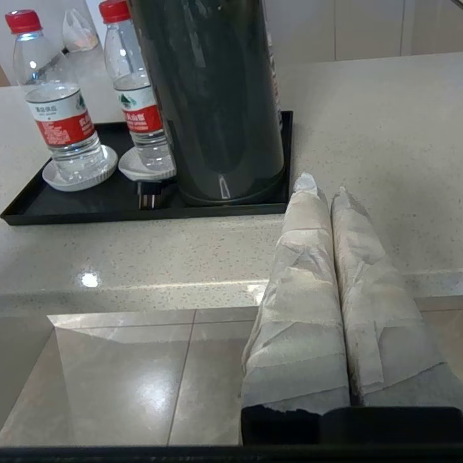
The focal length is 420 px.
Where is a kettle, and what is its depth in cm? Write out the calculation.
Location: (213, 96)
Edges: (161, 112), (276, 83)
Apparent span = √((276 - 161)² + (112 - 83)²) = 119 px
Physical span ≈ 12.2 cm
Distance from the camera = focal length × physical span / apparent span = 420 × 12.2 / 119 = 43.1 cm
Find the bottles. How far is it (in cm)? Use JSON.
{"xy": [53, 108], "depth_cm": 48.9}
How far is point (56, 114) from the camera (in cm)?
49.4
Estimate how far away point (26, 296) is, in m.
0.425
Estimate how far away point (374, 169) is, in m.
0.533
